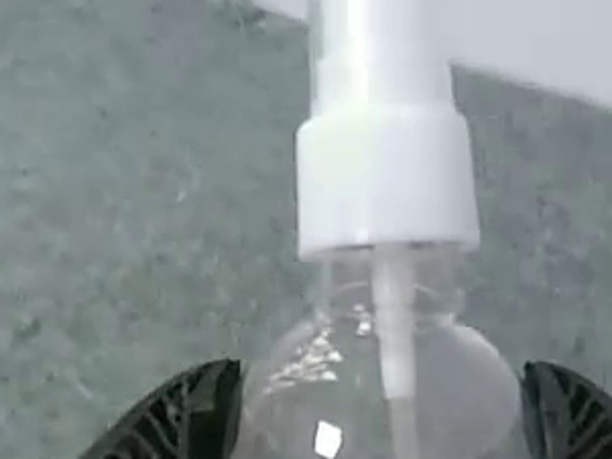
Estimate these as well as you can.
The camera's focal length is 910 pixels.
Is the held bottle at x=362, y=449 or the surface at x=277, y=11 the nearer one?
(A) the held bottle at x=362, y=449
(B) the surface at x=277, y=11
(A) the held bottle at x=362, y=449

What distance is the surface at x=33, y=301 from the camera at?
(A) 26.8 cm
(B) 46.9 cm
(B) 46.9 cm

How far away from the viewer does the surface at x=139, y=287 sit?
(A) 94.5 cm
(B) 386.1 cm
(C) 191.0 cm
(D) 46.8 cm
(D) 46.8 cm

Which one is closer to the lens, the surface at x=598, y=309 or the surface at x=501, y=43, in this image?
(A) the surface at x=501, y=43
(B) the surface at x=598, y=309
(B) the surface at x=598, y=309

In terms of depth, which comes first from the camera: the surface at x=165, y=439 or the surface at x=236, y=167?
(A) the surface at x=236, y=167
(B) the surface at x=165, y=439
(B) the surface at x=165, y=439

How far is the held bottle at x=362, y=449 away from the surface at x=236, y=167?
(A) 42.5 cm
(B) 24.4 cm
(A) 42.5 cm

